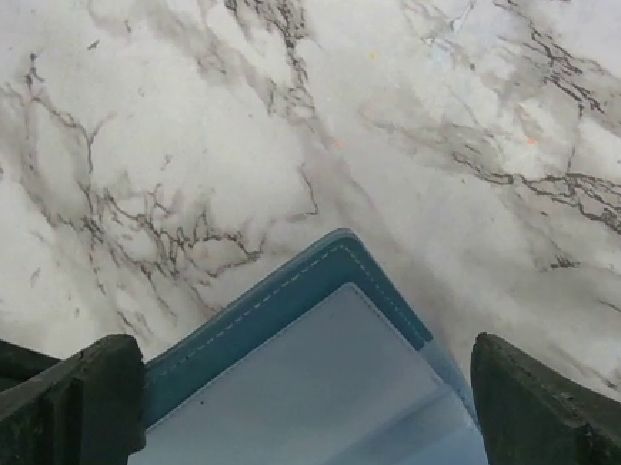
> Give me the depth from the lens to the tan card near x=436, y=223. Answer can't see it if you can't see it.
can't see it
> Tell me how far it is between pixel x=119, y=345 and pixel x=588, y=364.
Around 0.132 m, point to point.
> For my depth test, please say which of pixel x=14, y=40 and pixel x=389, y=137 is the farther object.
Pixel x=14, y=40 is further.
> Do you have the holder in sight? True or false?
true
